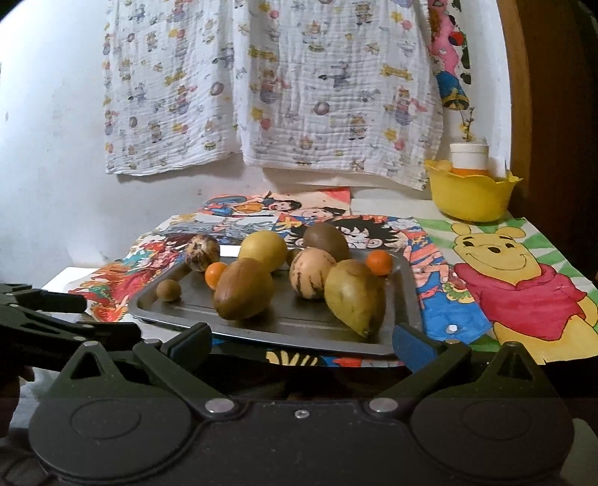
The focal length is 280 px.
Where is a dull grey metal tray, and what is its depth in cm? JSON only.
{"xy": [293, 321], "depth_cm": 26.6}
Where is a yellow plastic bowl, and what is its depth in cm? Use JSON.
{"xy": [468, 198], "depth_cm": 43.8}
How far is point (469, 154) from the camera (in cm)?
43.3
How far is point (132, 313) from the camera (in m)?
0.25
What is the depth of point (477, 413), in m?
0.05
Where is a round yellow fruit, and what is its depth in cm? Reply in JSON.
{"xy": [264, 247], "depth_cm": 33.5}
